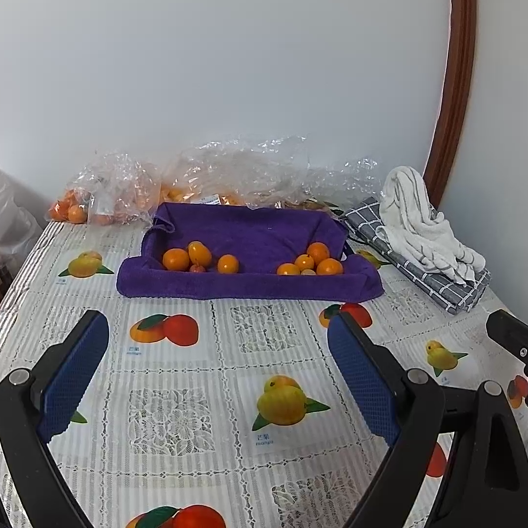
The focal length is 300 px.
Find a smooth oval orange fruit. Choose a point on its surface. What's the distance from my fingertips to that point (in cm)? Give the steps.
Where the fingertips would meet: at (219, 310), depth ≈ 13.1 cm
Smooth oval orange fruit: at (199, 255), depth ≈ 43.8 cm
Ahead = object depth - fingertip depth = 43.8 - 13.1 = 30.7 cm
Right of the fingertips ≈ -3.0 cm
Down from the fingertips ≈ 0.1 cm
Distance = sqrt(ahead^2 + right^2 + down^2) = sqrt(30.7^2 + (-3.0)^2 + 0.1^2) = 30.8 cm
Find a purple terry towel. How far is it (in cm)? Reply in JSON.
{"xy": [265, 238], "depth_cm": 53.9}
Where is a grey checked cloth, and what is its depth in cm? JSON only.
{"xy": [455, 297], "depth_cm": 37.7}
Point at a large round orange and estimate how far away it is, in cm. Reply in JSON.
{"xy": [175, 258], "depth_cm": 42.9}
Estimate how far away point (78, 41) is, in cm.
47.2
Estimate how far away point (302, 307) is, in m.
0.400
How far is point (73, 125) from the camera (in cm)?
56.5
